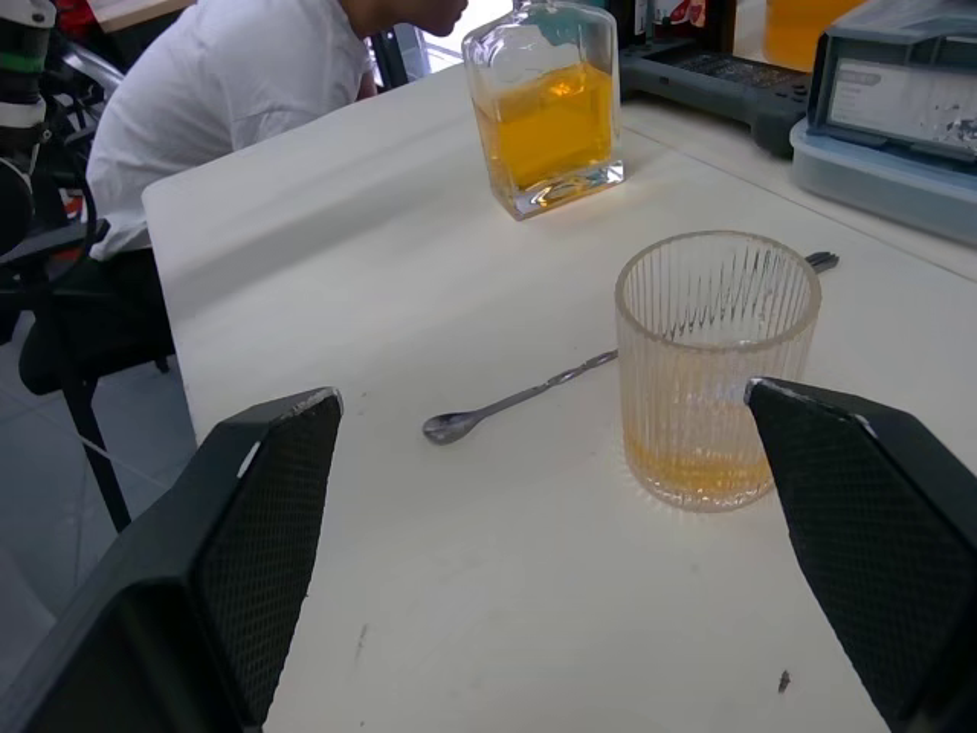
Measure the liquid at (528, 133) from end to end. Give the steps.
Actual size ≈ 9.0 cm
Edge pixels: (484, 146), (612, 109)
Size in pixels = √((612 - 484)² + (146 - 109)²) = 133 px
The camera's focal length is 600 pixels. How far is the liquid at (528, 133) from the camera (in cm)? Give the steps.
Distance = focal length · actual size / size in pixels = 600 · 9.0 / 133 = 40.6 cm
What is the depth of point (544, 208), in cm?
43.5
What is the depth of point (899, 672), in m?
0.068
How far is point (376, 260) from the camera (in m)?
0.428
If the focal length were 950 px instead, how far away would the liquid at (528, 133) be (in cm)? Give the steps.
Distance = focal length · actual size / size in pixels = 950 · 9.0 / 133 = 64.3 cm
